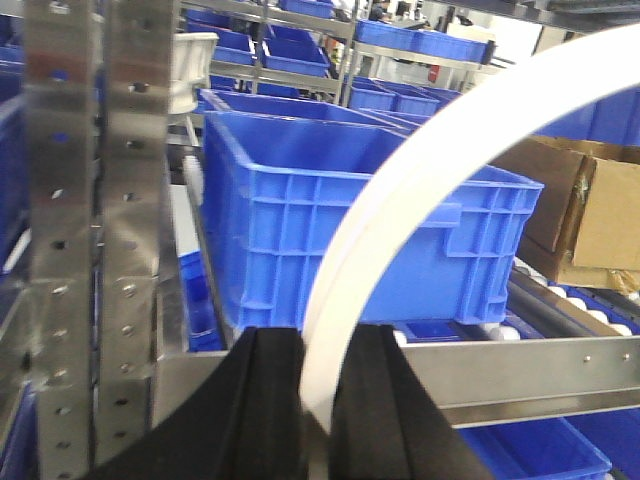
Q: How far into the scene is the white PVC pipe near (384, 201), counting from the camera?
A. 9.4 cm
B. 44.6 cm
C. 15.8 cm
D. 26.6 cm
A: A
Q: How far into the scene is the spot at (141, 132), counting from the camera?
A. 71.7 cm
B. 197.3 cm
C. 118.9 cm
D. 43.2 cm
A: D
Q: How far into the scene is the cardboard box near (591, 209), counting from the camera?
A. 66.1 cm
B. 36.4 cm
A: A
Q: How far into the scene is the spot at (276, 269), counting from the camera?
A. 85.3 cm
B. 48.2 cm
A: B
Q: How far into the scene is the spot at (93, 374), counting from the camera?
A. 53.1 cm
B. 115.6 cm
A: A
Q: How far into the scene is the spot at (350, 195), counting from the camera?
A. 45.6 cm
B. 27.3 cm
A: A
